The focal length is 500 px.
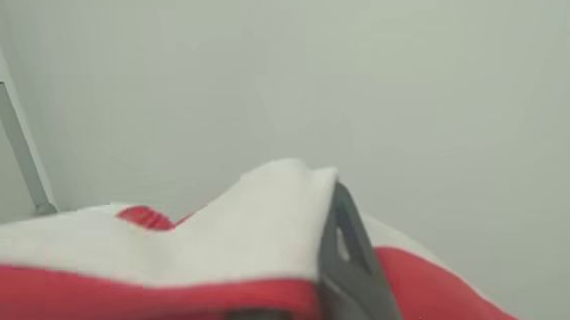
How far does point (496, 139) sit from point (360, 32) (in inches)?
7.64

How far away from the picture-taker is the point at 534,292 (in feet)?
2.037

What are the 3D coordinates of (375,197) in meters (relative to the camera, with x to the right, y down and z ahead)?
(0.119, 0.050, 0.661)

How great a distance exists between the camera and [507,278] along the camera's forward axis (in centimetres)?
63.1

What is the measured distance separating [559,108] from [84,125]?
72.0 centimetres

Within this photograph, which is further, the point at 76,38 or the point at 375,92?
the point at 76,38

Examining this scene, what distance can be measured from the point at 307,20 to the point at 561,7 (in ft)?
0.892

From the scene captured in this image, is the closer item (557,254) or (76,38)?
(557,254)

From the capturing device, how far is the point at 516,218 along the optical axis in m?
0.584

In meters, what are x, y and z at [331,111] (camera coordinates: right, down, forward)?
(0.058, -0.060, 0.628)

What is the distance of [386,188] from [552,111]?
8.67 inches

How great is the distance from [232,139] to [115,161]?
0.850ft

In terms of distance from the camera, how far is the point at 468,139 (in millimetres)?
563

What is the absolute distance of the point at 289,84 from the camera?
0.637 metres

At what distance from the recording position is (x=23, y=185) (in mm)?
908

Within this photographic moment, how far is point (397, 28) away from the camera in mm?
539

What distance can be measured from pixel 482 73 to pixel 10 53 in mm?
752

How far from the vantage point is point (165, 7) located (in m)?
0.667

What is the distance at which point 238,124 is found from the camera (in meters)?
0.709

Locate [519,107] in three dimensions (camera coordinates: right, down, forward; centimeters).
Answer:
(25.0, -5.5, 52.0)
